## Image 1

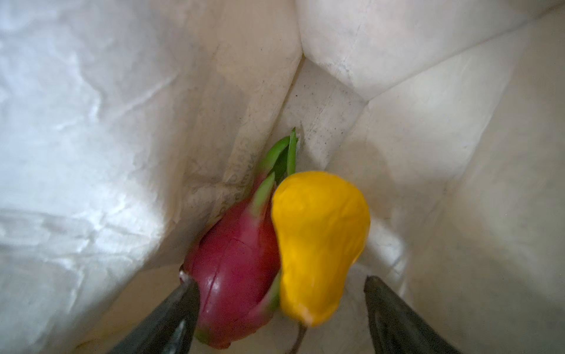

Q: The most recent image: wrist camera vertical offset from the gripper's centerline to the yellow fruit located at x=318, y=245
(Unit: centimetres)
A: 0.9 cm up.
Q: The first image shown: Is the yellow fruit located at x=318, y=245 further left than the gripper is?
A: No.
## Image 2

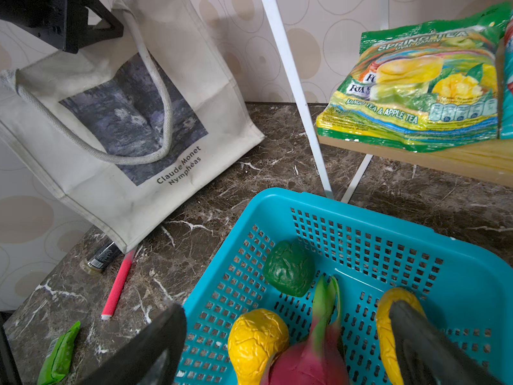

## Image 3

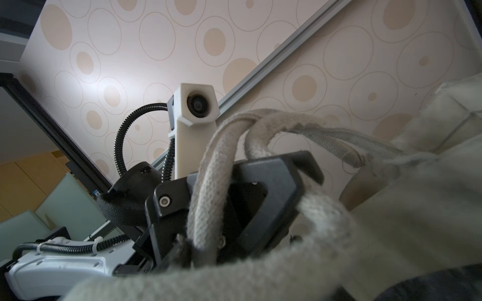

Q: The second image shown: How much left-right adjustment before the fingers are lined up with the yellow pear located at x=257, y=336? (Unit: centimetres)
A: 3.1 cm to the left.
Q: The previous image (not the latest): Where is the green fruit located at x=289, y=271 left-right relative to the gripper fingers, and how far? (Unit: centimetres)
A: 0.3 cm to the right.
